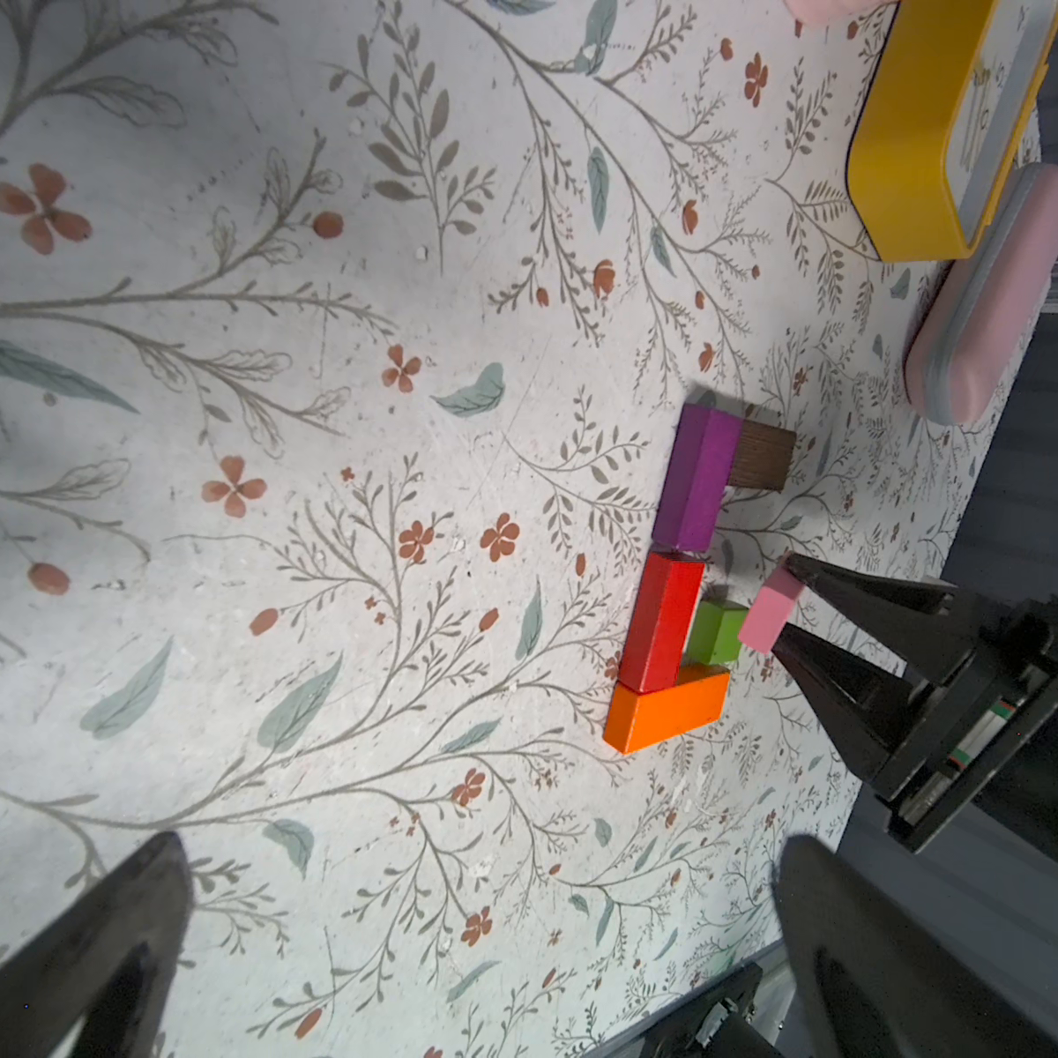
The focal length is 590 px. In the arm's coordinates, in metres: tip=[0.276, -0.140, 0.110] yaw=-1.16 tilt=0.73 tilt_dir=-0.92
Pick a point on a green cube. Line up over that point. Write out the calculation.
Green cube: pixel (715, 632)
Going straight down, the gripper lands at: (265, 642)
Error right in the image ≈ 0.218 m
Error up in the image ≈ -0.063 m
Image right, in the arm's axes = (cos(yaw), sin(yaw)) = (cos(-1.16), sin(-1.16)) = (0.399, -0.917)
Image up, in the arm's axes = (-sin(yaw), cos(yaw)) = (0.917, 0.399)
Move = error right · image right + error up · image up = 0.218 · (0.399, -0.917) + (-0.063) · (0.917, 0.399) = (0.029, -0.225) m
New position = tip + move = (0.276, -0.140) + (0.029, -0.225) = (0.305, -0.365) m
Distance to move = √(0.029² + (-0.225)²) = 0.227 m
Lined up to begin with (within 0.02 m)? 0.227 ≥ 0.02, so no
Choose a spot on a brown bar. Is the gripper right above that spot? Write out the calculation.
Brown bar: pixel (763, 459)
Going straight down, the gripper lands at: (265, 642)
Error right in the image ≈ 0.235 m
Error up in the image ≈ 0.019 m
Image right, in the arm's axes = (cos(yaw), sin(yaw)) = (cos(-1.16), sin(-1.16)) = (0.399, -0.917)
Image up, in the arm's axes = (-sin(yaw), cos(yaw)) = (0.917, 0.399)
Move = error right · image right + error up · image up = 0.235 · (0.399, -0.917) + 0.019 · (0.917, 0.399) = (0.111, -0.208) m
New position = tip + move = (0.276, -0.140) + (0.111, -0.208) = (0.387, -0.348) m
Distance to move = √(0.111² + (-0.208)²) = 0.236 m
Lined up (within 0.02 m)? 0.236 ≥ 0.02, so no
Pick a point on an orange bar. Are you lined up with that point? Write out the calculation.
Orange bar: pixel (664, 718)
Going straight down, the gripper lands at: (265, 642)
Error right in the image ≈ 0.177 m
Error up in the image ≈ -0.092 m
Image right, in the arm's axes = (cos(yaw), sin(yaw)) = (cos(-1.16), sin(-1.16)) = (0.399, -0.917)
Image up, in the arm's axes = (-sin(yaw), cos(yaw)) = (0.917, 0.399)
Move = error right · image right + error up · image up = 0.177 · (0.399, -0.917) + (-0.092) · (0.917, 0.399) = (-0.014, -0.199) m
New position = tip + move = (0.276, -0.140) + (-0.014, -0.199) = (0.262, -0.339) m
Distance to move = √((-0.014)² + (-0.199)²) = 0.199 m
Lined up (within 0.02 m)? 0.199 ≥ 0.02, so no
